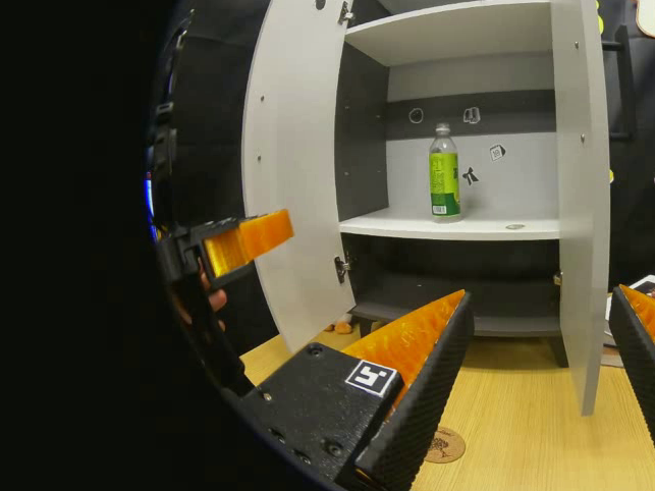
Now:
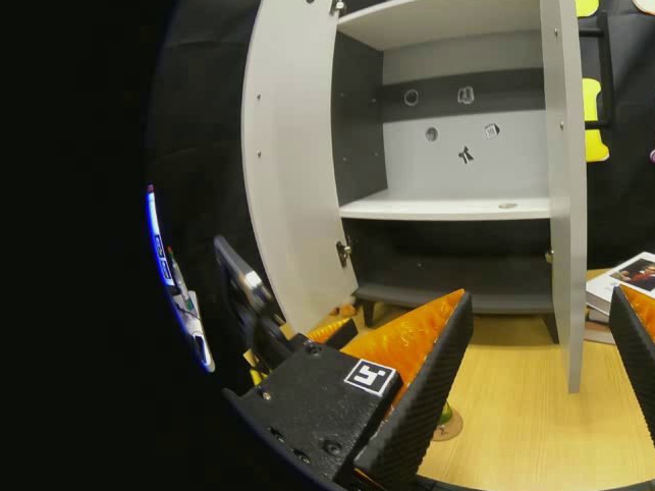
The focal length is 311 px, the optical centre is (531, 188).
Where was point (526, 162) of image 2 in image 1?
[531, 184]
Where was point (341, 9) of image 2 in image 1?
[350, 19]
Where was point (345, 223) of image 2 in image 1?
[345, 239]
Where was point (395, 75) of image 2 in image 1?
[401, 93]
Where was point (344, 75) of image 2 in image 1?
[350, 88]
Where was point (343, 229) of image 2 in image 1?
[342, 245]
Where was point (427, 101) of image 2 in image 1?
[432, 120]
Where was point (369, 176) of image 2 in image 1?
[370, 194]
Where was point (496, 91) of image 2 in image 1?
[502, 112]
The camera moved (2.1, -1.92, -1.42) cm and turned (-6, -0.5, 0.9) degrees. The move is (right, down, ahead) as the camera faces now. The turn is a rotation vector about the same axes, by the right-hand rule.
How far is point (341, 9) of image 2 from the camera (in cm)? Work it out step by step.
Match in image 1: (350, 19)
Lens distortion: too large to triangulate
Depth: about 49.0 cm
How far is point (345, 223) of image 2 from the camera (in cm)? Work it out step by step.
Match in image 1: (345, 239)
Lens distortion: too large to triangulate
Depth: about 64.1 cm
